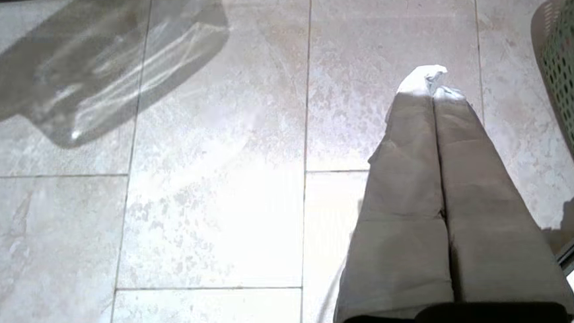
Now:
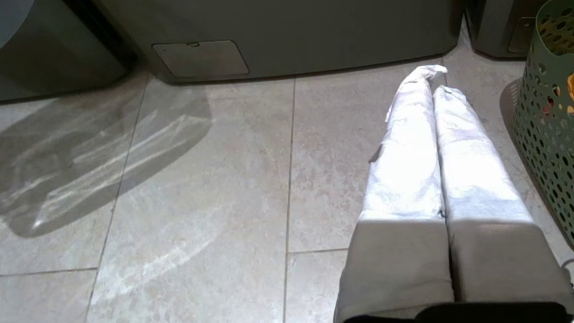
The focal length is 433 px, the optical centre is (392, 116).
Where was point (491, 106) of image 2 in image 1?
[521, 27]
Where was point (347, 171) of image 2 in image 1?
[365, 92]
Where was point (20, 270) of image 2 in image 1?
[58, 172]
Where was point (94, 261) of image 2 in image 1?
[124, 168]
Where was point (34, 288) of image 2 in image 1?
[74, 189]
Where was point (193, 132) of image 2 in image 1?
[211, 42]
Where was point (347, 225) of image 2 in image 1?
[364, 147]
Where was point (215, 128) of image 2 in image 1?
[231, 38]
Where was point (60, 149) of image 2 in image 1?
[75, 54]
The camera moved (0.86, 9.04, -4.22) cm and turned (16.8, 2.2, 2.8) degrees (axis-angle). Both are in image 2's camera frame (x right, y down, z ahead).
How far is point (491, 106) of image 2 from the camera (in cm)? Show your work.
In image 1: (521, 27)
Lens distortion: small
With the camera's turn undone = (521, 27) rotated by (-16.8, -2.2, -2.8) degrees = (500, 150)
Shift in y = 150 - 106 = 44 px
Pixels from centre = 150 - 116 = 34 px
Depth = (focal length * move down - pixels from centre * move ahead) / shift = (433 * 9.04 - 34 * (-4.22)) / 44 = (3914.32 - (-143.48)) / 44 = 4057.8 / 44 = 92.2 cm
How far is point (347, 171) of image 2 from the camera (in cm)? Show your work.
In image 1: (365, 92)
Lens distortion: small
With the camera's turn undone = (365, 92) rotated by (-16.8, -2.2, -2.8) degrees = (349, 223)
Shift in y = 223 - 171 = 52 px
Pixels from centre = 223 - 116 = 107 px
Depth = (focal length * move down - pixels from centre * move ahead) / shift = (433 * 9.04 - 107 * (-4.22)) / 52 = (3914.32 - (-451.54)) / 52 = 4365.86 / 52 = 84.0 cm
